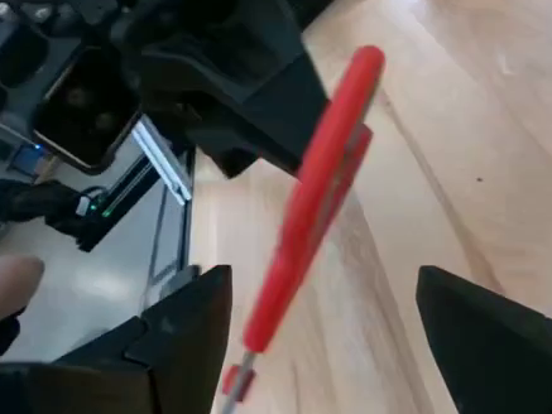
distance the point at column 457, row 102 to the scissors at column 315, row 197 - 16.2 centimeters
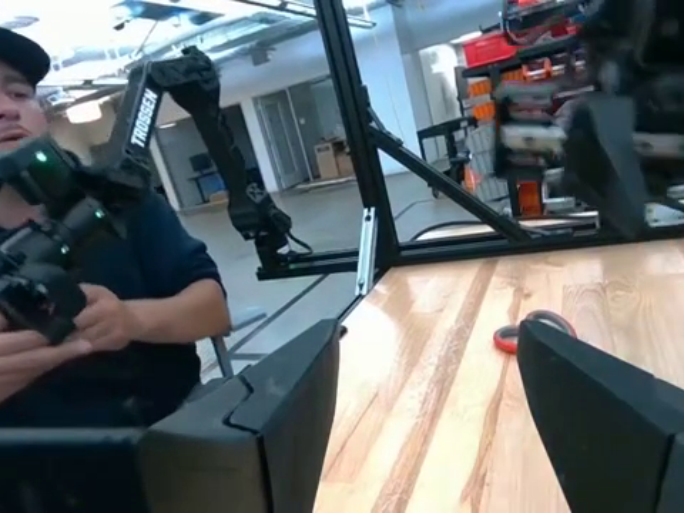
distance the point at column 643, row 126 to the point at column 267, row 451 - 26.2 centimeters
